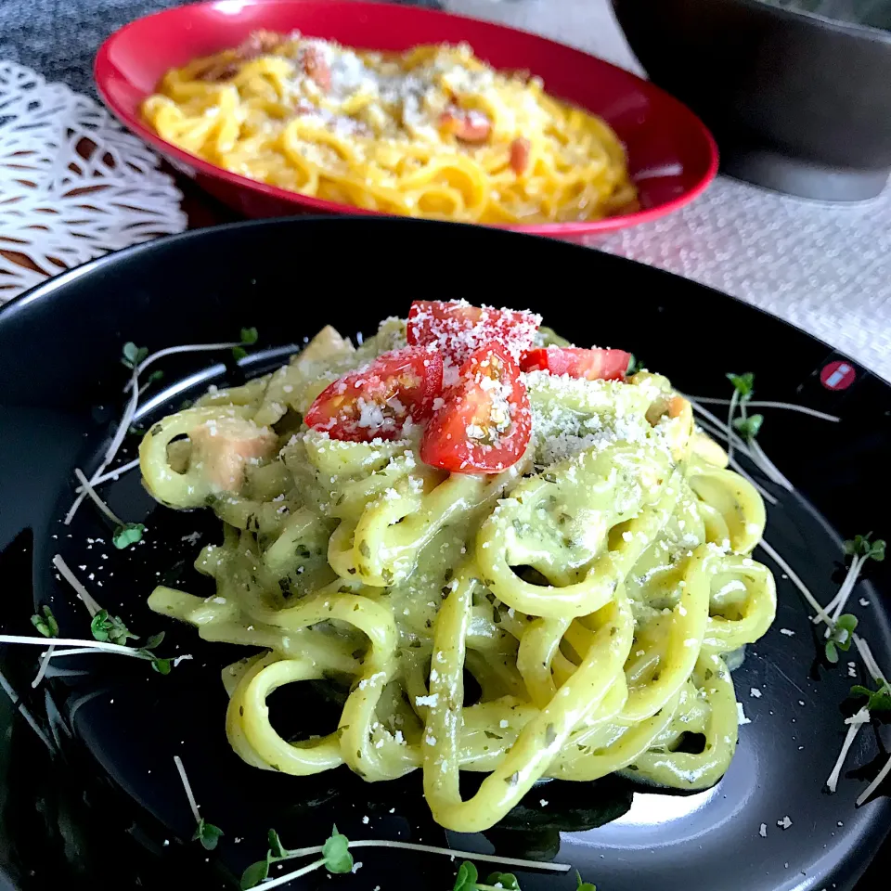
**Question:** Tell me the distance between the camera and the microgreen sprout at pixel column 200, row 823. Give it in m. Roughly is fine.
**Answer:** 0.23 metres

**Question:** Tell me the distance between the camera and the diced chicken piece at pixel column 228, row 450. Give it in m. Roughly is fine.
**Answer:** 0.28 metres

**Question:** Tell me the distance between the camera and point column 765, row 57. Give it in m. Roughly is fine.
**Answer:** 0.40 metres

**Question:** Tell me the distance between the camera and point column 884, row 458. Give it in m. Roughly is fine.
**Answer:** 0.30 metres

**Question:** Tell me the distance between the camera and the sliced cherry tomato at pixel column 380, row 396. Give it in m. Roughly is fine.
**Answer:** 0.26 metres

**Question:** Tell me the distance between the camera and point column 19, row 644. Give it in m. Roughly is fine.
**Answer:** 0.24 metres

